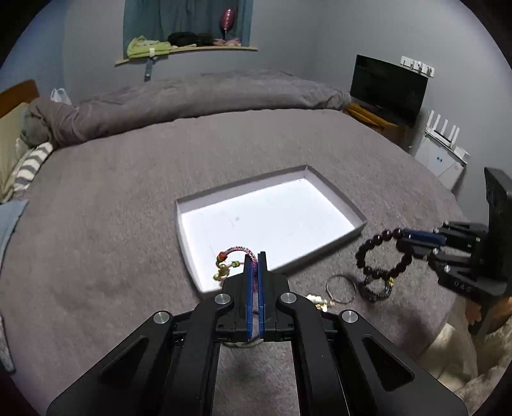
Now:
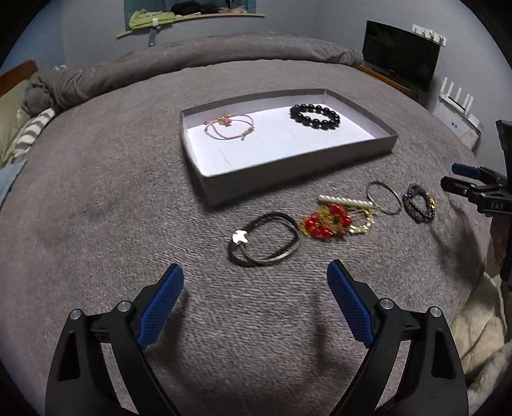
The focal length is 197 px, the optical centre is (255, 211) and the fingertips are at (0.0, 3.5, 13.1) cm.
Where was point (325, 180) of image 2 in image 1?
[293, 277]
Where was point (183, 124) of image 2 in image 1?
[177, 212]
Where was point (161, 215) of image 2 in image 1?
[169, 307]
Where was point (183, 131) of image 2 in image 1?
[178, 222]
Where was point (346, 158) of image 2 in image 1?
[313, 257]
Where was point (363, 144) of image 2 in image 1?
[330, 244]
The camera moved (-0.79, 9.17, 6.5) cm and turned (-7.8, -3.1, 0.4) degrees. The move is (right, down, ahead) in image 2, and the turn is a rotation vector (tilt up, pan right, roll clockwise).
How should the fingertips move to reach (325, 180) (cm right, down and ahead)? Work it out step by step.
In image 1: (293, 277)
Lens distortion: too large to triangulate
Depth: about 20.7 cm
Right of the camera: about 7.7 cm
Down from the camera: about -3.4 cm
From the fingertips = (right, down, depth) - fingertips = (7.7, -3.4, 20.7) - (0.0, 3.5, 13.1) = (7.7, -6.9, 7.6) cm
Between the fingers? no
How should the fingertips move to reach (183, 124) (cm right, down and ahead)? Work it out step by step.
In image 1: (177, 212)
Lens distortion: too large to triangulate
Depth: about 25.1 cm
Right of the camera: about -10.5 cm
Down from the camera: about -12.6 cm
From the fingertips = (right, down, depth) - fingertips = (-10.5, -12.6, 25.1) - (0.0, 3.5, 13.1) = (-10.5, -16.1, 12.0) cm
Between the fingers? no
